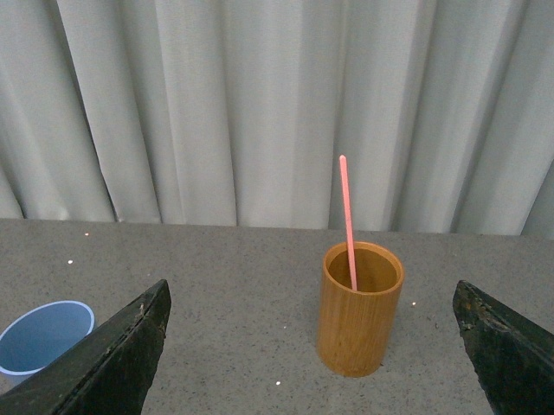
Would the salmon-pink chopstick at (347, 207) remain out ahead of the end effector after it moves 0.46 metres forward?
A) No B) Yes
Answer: A
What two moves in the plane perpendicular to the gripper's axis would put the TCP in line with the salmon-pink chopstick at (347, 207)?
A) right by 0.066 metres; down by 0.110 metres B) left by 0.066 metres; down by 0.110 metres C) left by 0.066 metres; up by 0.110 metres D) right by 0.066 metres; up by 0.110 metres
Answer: A
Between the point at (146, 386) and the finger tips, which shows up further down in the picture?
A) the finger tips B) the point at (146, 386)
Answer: B
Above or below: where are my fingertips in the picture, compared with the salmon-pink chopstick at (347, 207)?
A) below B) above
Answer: A
